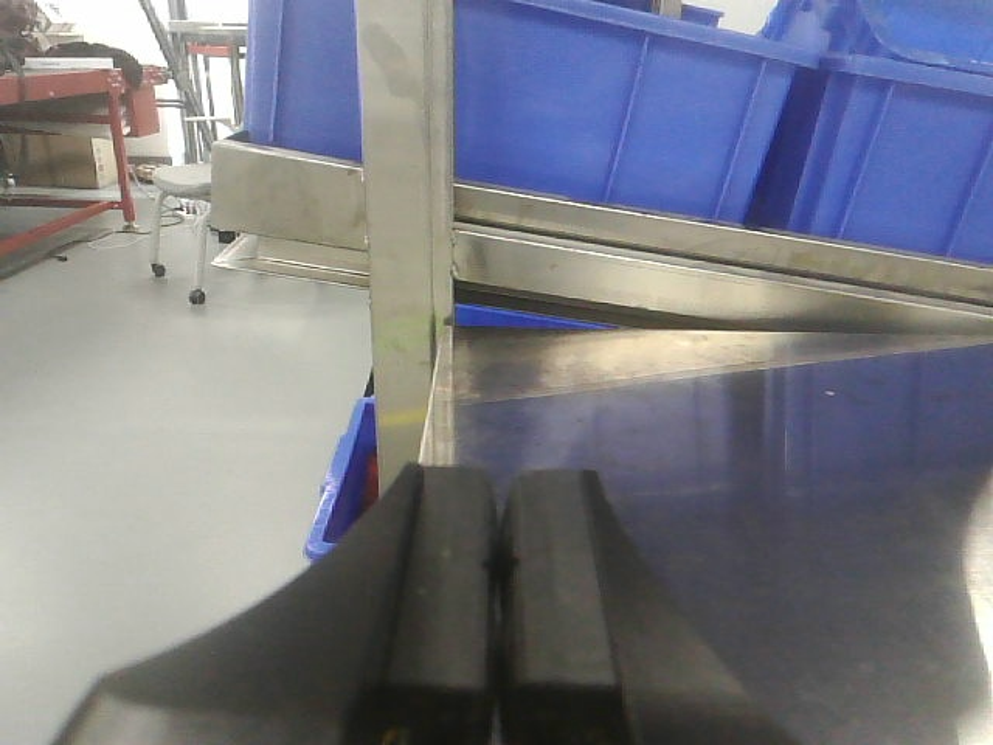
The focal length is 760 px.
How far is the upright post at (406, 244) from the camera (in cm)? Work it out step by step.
Real span ≈ 6.4 cm
Endpoints: (368, 244), (450, 244)
Span in the image = 450 - 368 = 82 px
Depth = focal length × real span / span in the image = 760 × 6.4 / 82 = 59.3 cm
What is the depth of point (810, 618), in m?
0.311
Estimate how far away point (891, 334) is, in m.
0.629
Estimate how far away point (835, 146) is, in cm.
65.4
